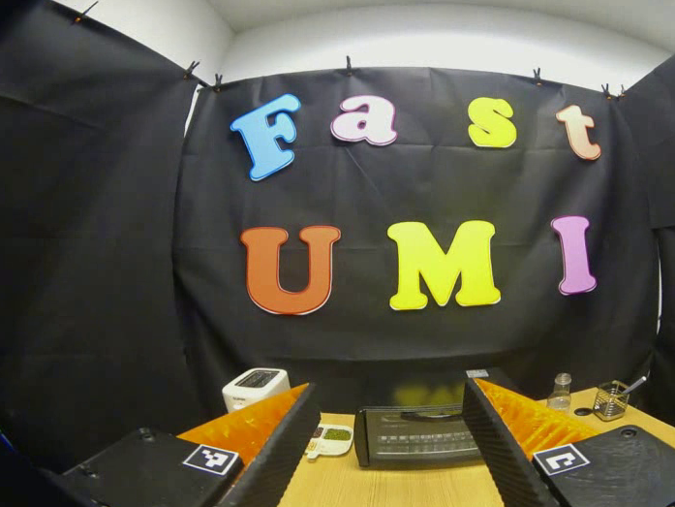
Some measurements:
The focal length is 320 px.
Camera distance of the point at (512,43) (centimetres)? 100.1cm.
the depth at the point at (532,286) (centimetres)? 75.0cm.
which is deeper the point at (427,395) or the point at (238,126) The point at (238,126).
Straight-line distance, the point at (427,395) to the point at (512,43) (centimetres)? 175.8cm.
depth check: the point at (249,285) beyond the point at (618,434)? Yes.
